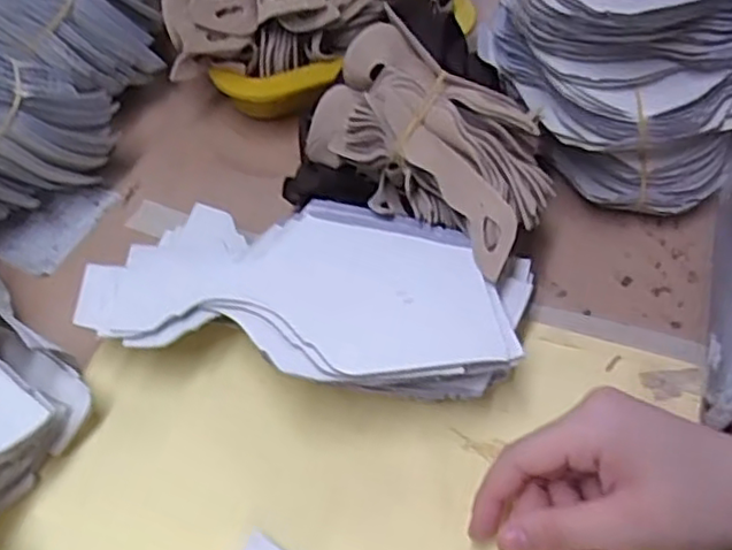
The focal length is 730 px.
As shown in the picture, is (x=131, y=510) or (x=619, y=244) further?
(x=619, y=244)

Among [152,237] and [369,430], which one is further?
[152,237]

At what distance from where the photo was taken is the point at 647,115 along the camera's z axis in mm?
393

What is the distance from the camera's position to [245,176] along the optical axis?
0.48m

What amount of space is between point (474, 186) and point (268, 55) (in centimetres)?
18.3

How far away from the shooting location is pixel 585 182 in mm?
445

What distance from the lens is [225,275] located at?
0.38 metres

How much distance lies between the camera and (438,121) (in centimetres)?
39.2

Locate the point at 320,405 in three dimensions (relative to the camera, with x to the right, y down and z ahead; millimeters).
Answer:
(-24, 67, 379)

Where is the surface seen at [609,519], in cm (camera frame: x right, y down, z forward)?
(10.1, 10.2, 30.6)

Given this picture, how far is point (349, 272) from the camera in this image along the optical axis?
1.227 ft

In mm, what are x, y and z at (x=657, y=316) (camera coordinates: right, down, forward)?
(166, 24, 417)

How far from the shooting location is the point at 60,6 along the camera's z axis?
0.44m

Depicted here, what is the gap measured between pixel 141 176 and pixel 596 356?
0.986 ft

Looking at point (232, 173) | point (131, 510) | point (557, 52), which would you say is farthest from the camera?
point (232, 173)

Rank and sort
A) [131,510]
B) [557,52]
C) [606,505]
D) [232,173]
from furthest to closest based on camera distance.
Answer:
[232,173] > [557,52] > [131,510] > [606,505]

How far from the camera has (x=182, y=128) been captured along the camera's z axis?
19.87 inches

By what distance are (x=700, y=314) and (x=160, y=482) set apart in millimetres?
306

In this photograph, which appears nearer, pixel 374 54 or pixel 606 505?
pixel 606 505

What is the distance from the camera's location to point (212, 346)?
0.40m

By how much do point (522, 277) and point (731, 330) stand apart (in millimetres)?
364

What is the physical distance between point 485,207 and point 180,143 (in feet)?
0.74

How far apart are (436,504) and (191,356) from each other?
0.494 ft
